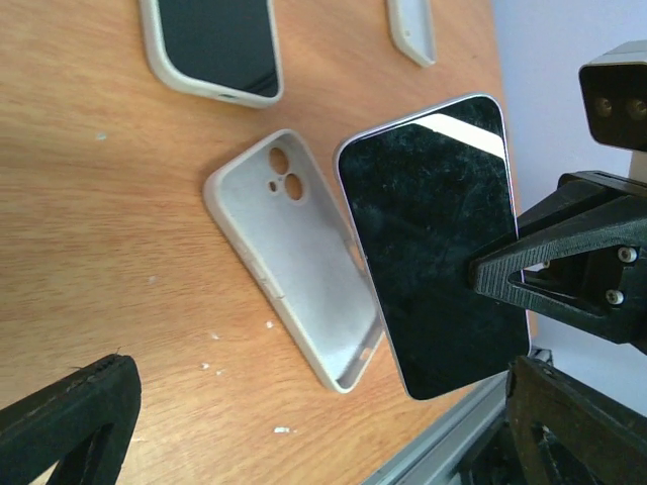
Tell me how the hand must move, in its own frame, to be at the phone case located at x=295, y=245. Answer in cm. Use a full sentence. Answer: The TCP reaches the phone case located at x=295, y=245 after a tool-frame translation of 1.7 centimetres left, 3.1 centimetres down and 13.4 centimetres forward.
